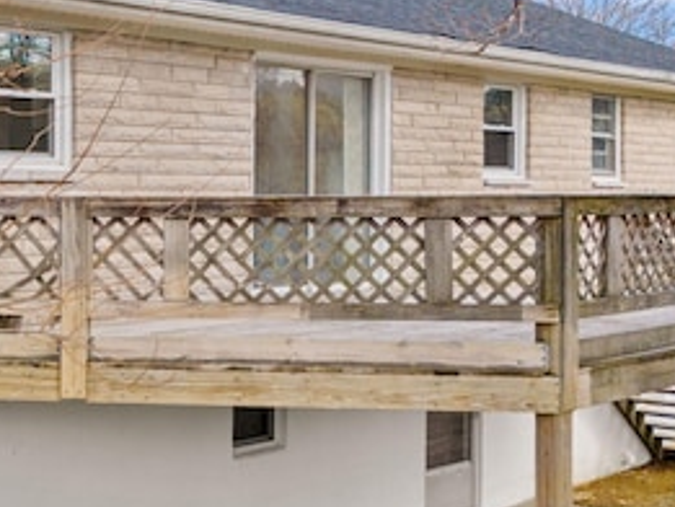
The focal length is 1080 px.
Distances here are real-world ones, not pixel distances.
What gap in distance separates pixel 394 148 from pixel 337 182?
66 cm

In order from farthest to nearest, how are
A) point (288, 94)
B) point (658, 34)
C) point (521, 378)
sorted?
point (658, 34), point (288, 94), point (521, 378)

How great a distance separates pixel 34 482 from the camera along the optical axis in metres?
7.22

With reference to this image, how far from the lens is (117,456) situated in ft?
25.4

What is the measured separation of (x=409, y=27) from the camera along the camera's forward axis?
1050 cm

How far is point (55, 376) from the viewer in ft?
18.6

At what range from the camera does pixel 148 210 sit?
17.4 feet

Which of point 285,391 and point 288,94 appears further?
point 288,94

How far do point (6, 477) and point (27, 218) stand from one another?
2538mm

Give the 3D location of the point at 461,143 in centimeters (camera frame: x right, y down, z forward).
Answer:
(120, -110, 1103)

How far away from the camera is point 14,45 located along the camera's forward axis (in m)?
7.13

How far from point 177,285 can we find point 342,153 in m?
4.79

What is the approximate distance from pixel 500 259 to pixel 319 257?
0.86 metres

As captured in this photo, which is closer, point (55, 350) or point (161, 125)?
point (55, 350)

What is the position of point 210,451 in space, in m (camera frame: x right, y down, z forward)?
(-1.00, 1.54, 8.47)

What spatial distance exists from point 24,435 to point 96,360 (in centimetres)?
186

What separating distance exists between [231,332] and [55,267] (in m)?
1.29

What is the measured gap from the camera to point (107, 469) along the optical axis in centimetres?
768

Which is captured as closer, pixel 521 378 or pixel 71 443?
pixel 521 378

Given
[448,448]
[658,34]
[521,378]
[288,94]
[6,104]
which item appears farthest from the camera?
[658,34]

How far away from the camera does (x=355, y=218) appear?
17.5 ft

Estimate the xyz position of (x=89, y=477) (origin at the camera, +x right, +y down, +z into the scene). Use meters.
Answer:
(-1.76, 1.59, 7.57)

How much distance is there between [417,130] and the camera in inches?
412
